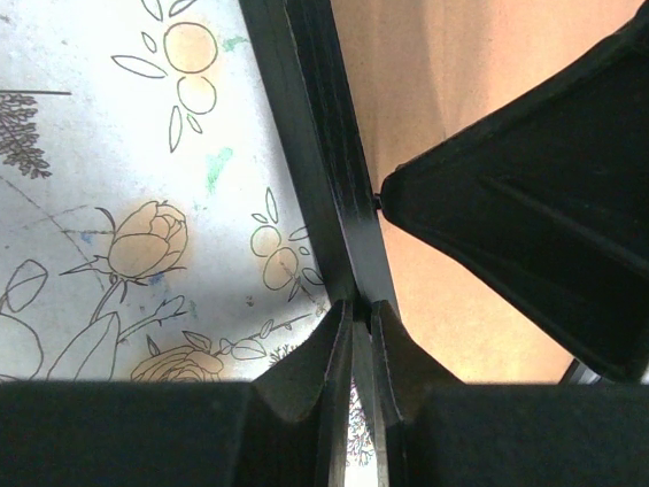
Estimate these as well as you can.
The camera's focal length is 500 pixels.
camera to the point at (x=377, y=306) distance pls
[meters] I'd estimate 0.139 m.
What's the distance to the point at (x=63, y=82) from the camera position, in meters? 0.097 m from the camera.
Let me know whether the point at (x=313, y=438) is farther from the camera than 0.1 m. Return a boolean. False
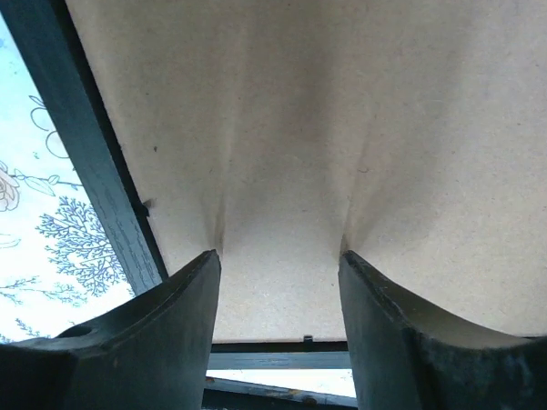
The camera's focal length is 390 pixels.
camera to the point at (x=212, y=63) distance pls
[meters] I'd estimate 0.114 m.
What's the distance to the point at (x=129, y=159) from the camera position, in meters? 0.137 m from the camera.
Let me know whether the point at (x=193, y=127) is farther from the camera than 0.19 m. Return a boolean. False
